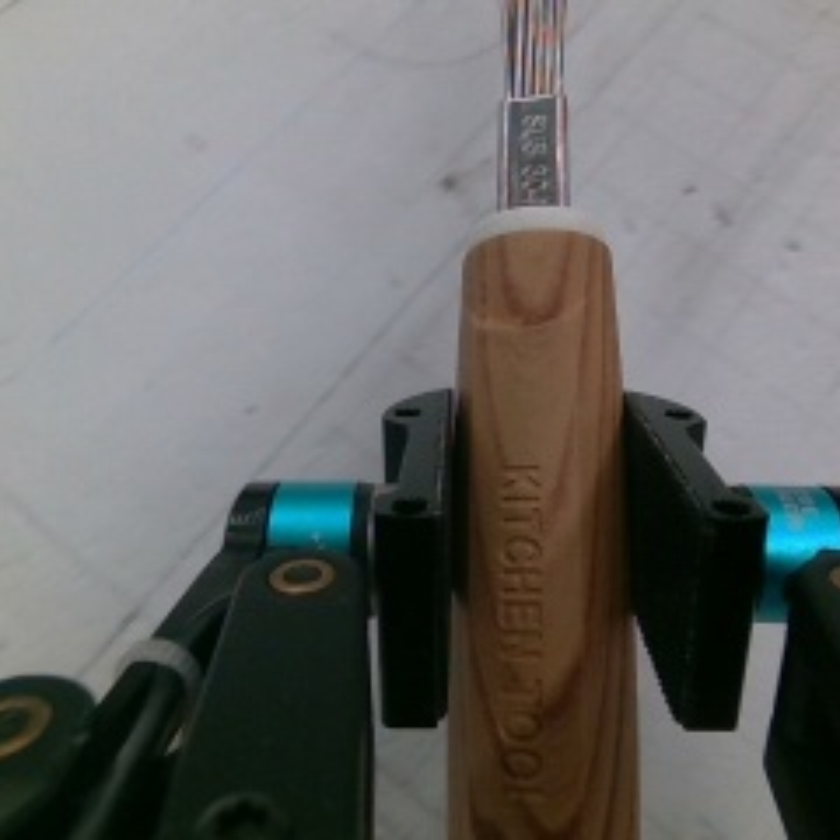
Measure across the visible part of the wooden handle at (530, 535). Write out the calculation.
Physical size: about 1.8 cm
Opposite edges: (467, 535), (621, 535)
Size in pixels = 621 - 467 = 154 px
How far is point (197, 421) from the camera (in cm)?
14.5
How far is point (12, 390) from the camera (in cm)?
14.6
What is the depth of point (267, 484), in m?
0.08
